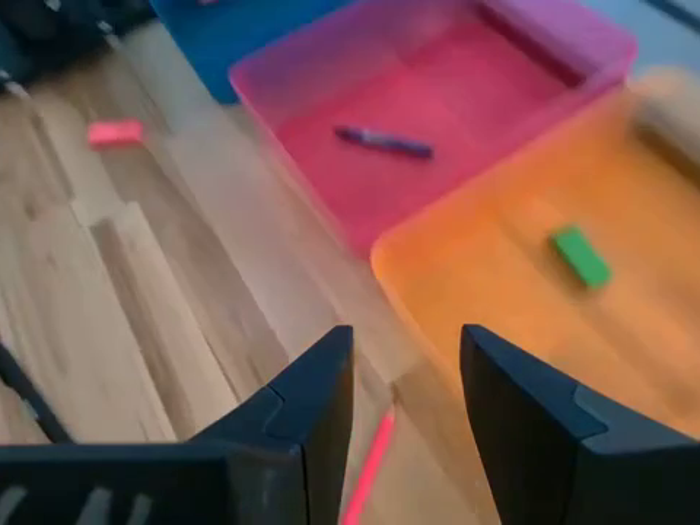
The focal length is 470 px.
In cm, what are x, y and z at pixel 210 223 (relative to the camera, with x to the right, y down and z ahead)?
(-11.2, -3.1, 38.5)

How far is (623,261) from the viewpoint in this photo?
324mm

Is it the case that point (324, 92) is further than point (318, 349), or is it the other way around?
point (324, 92)

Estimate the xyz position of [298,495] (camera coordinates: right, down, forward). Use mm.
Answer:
(-6, 26, 53)

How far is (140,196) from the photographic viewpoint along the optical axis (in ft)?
1.34

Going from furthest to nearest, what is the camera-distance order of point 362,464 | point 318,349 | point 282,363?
1. point 282,363
2. point 362,464
3. point 318,349

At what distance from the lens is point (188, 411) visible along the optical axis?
1.038 feet

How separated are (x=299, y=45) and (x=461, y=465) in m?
0.34

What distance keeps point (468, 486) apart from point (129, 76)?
0.48 metres

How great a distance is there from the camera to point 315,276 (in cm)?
35.2

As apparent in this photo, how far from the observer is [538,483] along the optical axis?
0.07 m

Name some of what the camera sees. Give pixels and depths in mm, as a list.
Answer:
- green eraser (581, 257): 322 mm

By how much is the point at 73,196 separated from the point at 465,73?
365 millimetres

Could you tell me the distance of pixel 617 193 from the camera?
35.0 cm

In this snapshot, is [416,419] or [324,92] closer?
[416,419]

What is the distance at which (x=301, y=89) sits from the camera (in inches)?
16.44

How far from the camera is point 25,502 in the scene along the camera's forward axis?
3.7 cm

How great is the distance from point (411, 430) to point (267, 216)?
0.649 ft
